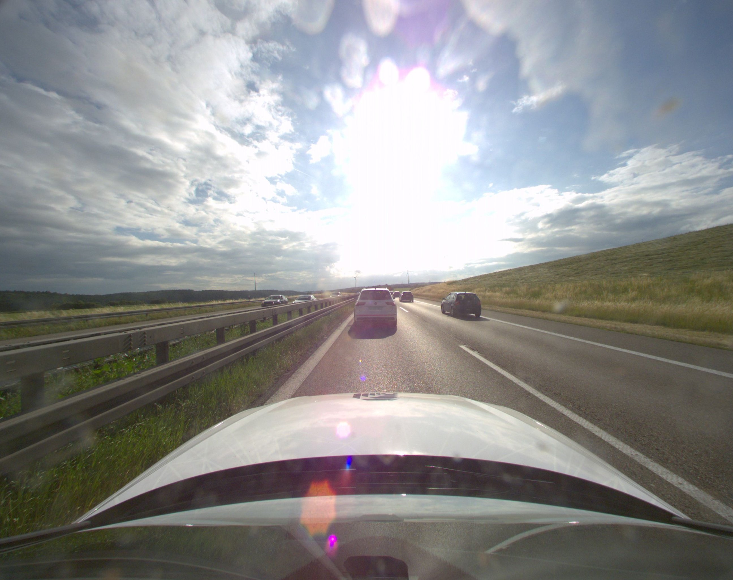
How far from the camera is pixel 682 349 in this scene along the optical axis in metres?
6.96

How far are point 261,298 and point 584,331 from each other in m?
40.0

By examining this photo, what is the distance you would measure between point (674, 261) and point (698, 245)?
794 inches

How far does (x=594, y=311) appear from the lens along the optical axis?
15.6m

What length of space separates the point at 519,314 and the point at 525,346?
11698 mm

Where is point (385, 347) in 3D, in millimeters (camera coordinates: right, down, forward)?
(372, 1569, 7404)

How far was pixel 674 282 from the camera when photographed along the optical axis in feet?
77.5

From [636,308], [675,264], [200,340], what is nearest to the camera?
[200,340]

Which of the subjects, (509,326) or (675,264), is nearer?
(509,326)

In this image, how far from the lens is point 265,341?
18.7 ft

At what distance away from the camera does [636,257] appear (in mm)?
52346

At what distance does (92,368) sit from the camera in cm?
303

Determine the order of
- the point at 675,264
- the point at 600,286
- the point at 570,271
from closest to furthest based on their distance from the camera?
the point at 600,286 → the point at 675,264 → the point at 570,271

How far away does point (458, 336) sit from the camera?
889 cm

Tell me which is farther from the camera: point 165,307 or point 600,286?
point 600,286

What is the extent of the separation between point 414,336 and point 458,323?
159 inches

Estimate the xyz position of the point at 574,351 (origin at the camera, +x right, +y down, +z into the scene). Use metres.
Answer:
(4.98, 1.52, 6.73)

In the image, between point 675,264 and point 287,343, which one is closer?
point 287,343

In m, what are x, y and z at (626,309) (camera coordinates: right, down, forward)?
(13.01, 1.06, 13.98)

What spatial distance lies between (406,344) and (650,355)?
5.59 meters

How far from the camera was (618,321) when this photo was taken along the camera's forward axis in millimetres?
13472

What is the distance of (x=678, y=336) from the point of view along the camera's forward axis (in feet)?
27.8

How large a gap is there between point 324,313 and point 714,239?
73.2 metres
